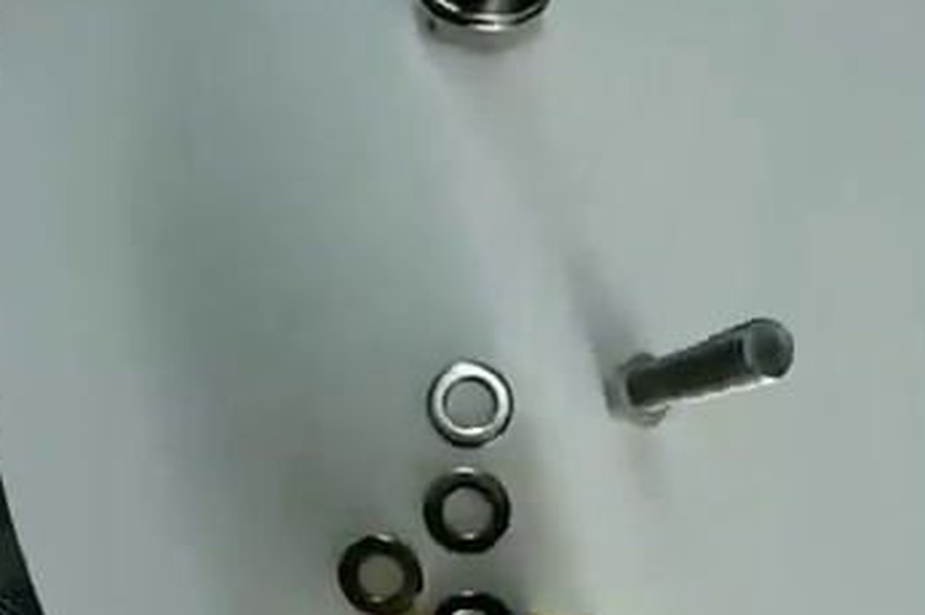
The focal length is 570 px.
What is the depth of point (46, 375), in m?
0.130
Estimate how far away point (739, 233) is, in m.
0.132
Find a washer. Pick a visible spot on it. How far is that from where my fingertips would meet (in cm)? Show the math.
Where the fingertips would meet: pixel (497, 606), depth ≈ 12.8 cm
Washer: pixel (466, 373), depth ≈ 12.8 cm
Ahead = object depth − fingertip depth = 12.8 − 12.8 = 0.0 cm
Right of the fingertips ≈ -0.8 cm
Down from the fingertips ≈ -5.6 cm
Straight-line distance = √(ahead² + right² + down²) = √(0.0² + (-0.8)² + (-5.6)²) = 5.7 cm
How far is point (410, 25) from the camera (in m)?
0.140
